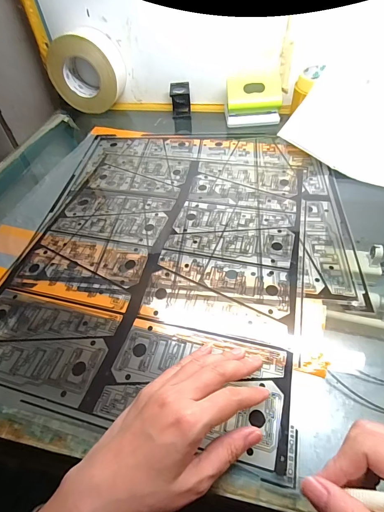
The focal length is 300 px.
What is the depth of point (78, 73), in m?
0.578
